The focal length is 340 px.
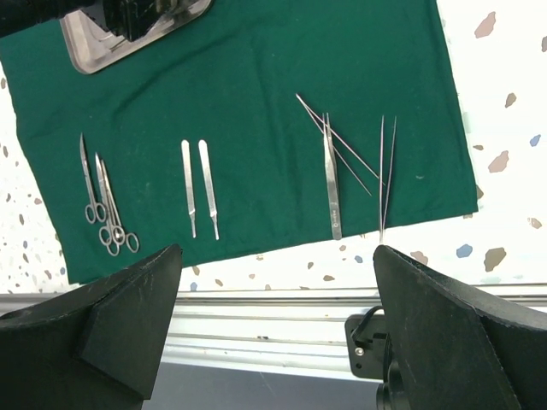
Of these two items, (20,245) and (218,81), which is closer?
(218,81)

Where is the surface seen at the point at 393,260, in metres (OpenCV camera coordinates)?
(0.042, 0.019, 0.125)

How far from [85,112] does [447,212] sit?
490 mm

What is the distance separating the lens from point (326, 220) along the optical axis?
0.366m

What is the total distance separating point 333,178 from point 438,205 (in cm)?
10.4

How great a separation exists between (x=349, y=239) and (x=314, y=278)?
6.4cm

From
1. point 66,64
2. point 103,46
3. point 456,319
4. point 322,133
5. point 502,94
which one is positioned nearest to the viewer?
point 456,319

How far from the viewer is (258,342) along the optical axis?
427 millimetres

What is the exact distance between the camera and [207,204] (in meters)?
0.424

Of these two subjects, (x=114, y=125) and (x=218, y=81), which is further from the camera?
(x=114, y=125)

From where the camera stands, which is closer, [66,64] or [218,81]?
[218,81]

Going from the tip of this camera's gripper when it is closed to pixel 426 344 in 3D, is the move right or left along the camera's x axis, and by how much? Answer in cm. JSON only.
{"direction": "right", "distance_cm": 4.4}

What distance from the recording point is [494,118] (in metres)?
0.295

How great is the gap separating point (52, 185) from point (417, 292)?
59.8cm

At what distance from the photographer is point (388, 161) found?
333 millimetres

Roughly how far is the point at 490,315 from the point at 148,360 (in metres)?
0.101

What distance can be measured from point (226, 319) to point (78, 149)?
33.4cm

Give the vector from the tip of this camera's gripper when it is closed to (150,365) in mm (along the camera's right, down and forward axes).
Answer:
(-42, 35, -37)

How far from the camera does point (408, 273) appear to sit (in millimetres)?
110

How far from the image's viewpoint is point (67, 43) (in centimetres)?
45.9

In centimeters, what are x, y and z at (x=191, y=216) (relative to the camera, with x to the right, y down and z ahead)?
(-11.5, 0.8, 43.6)

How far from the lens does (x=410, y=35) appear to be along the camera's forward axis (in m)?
0.308

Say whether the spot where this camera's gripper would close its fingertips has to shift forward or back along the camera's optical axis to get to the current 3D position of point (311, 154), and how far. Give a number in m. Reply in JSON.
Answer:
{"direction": "forward", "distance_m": 0.212}

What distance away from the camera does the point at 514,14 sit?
27.8 cm

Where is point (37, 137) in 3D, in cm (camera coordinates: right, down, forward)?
(-38.7, -11.5, 52.9)

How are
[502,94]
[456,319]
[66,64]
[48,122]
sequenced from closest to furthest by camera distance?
1. [456,319]
2. [502,94]
3. [66,64]
4. [48,122]

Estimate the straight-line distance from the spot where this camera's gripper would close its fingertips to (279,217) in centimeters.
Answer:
23.8
